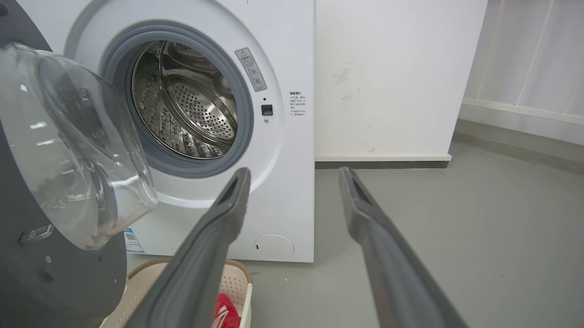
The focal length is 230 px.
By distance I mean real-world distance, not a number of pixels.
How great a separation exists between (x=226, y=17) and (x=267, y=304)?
2.185ft

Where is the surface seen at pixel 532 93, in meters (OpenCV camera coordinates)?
(1.294, -0.370, 1.131)

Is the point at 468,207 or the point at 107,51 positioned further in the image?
the point at 468,207

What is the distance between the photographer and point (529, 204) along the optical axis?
836mm

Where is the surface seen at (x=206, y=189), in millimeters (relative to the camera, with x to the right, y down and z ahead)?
(-211, 68, 577)

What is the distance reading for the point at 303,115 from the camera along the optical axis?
0.443 metres

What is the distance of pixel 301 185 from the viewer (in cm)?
52.4

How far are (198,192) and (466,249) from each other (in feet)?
2.705

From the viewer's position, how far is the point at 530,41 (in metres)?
1.058

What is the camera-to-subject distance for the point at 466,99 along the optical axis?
132.8cm

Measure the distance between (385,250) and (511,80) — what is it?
1682mm

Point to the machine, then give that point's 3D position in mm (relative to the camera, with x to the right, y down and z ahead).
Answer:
(292,59), at (4, -183, 398)

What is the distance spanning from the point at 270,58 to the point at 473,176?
3.676 feet

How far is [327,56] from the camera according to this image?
0.915m

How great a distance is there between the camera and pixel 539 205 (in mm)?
831

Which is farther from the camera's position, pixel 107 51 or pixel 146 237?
pixel 146 237

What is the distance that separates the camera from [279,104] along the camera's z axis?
1.487 feet

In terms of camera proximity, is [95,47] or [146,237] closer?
[95,47]
